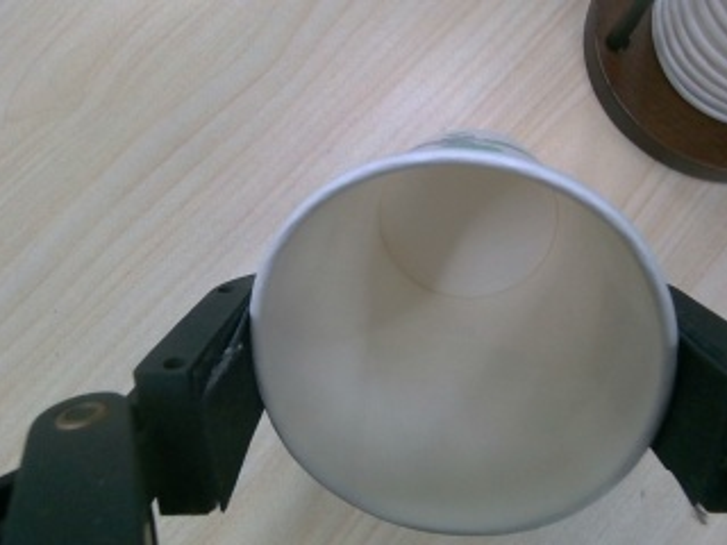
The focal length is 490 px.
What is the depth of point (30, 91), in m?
0.18
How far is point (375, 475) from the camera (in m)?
0.09
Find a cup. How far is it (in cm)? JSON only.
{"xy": [466, 334], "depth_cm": 11.9}
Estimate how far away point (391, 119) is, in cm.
18.3
